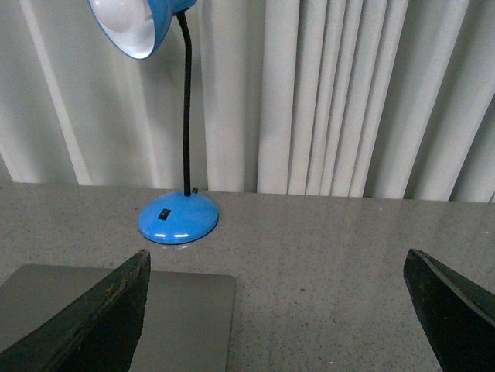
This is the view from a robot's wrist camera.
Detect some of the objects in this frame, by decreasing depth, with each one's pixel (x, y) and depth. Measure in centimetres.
1. white curtain: [380, 98], 50.6 cm
2. dark gray mat: [187, 319], 36.7 cm
3. blue desk lamp: [138, 28], 36.1 cm

